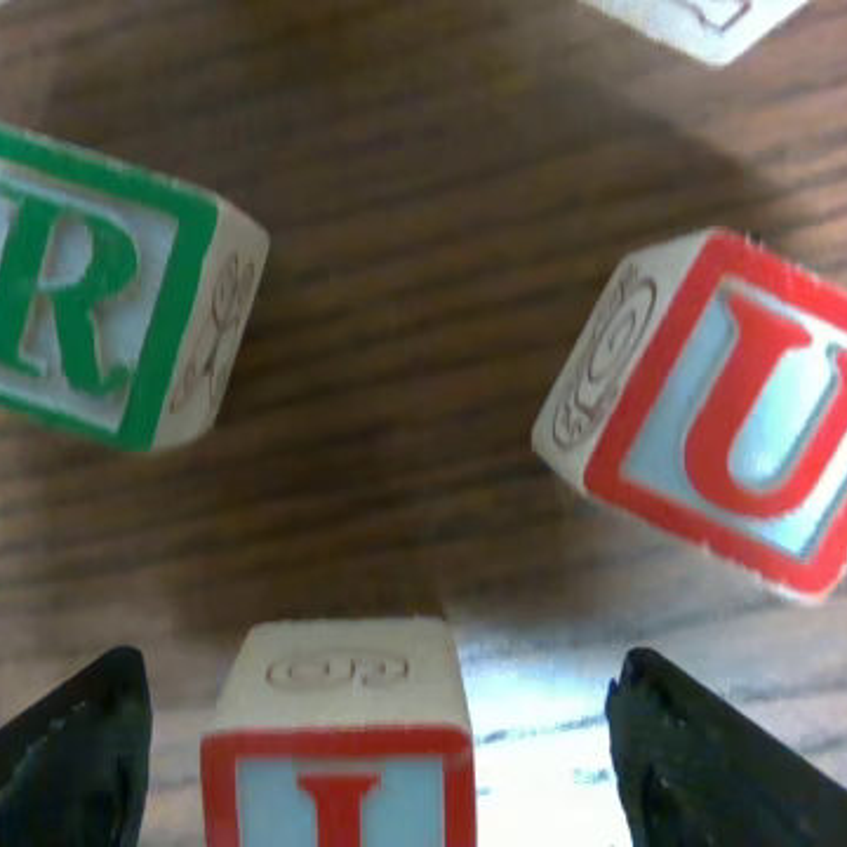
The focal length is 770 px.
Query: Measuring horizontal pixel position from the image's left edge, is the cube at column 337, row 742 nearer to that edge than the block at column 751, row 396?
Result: Yes
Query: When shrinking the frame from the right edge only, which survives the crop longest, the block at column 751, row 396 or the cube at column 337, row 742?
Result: The cube
